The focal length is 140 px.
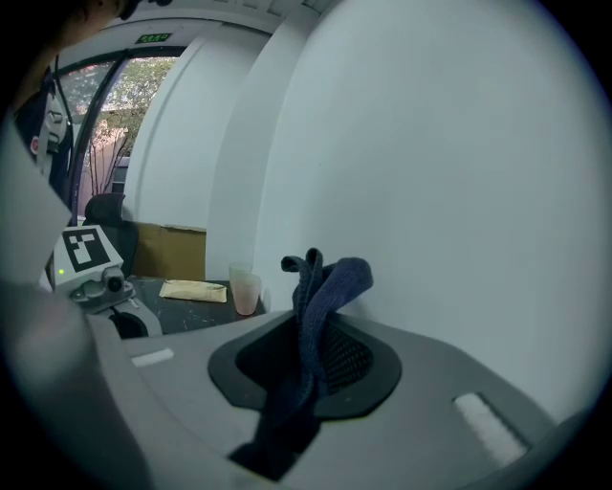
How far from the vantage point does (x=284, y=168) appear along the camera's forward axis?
359mm

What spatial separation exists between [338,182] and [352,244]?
0.285 ft

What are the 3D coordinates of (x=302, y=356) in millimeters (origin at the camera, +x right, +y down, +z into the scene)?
(-3, 85, 91)

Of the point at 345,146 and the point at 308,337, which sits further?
the point at 345,146

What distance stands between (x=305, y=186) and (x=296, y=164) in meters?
0.082

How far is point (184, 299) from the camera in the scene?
0.344 meters

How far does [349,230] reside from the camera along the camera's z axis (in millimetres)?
160

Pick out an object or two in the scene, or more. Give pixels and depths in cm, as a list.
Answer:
- cloth (320, 305): 9.1 cm

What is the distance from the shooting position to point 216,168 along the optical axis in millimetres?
466

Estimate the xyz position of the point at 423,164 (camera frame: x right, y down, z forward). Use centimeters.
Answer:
(9.4, -6.3, 8.9)

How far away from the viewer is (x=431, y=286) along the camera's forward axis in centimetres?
8.3

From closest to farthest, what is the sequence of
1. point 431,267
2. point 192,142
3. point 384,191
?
point 431,267
point 384,191
point 192,142

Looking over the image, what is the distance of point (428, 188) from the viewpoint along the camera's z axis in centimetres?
8.7

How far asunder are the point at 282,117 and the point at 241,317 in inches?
27.45

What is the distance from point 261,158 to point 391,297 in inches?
24.36

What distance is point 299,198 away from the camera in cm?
26.9

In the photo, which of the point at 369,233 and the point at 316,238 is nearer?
the point at 369,233

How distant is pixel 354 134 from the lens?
0.157 m
